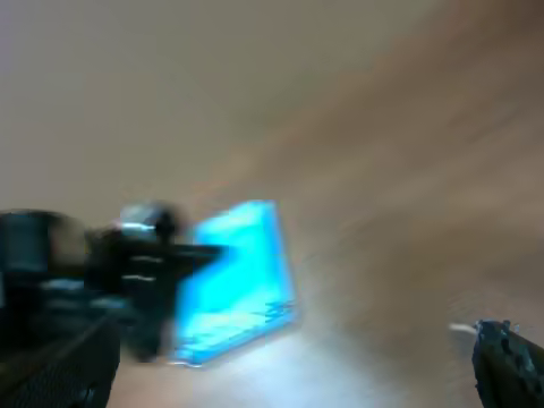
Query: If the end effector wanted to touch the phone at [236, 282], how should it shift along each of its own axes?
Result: 1.7 in to the left, then 3.5 in down, then 5.5 in forward
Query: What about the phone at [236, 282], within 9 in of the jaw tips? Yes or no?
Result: Yes
